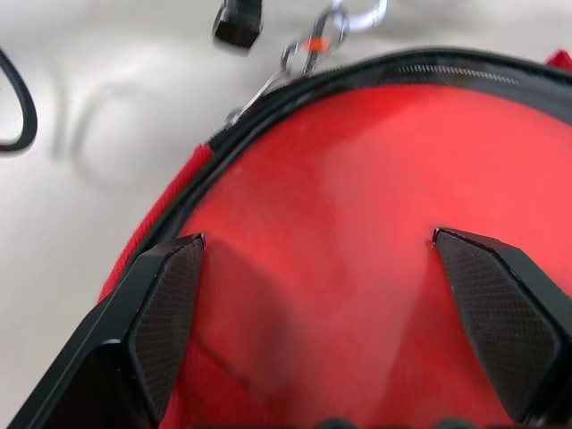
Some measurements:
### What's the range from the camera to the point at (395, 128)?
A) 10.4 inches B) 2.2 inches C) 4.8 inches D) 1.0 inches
C

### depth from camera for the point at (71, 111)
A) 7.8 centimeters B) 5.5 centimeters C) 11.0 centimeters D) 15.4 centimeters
D

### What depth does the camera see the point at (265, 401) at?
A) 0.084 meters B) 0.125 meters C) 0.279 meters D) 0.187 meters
A

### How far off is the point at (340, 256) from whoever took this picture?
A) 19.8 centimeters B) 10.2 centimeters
B

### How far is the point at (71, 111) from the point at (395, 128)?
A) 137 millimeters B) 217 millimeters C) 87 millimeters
A

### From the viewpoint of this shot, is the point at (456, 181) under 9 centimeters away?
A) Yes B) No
B

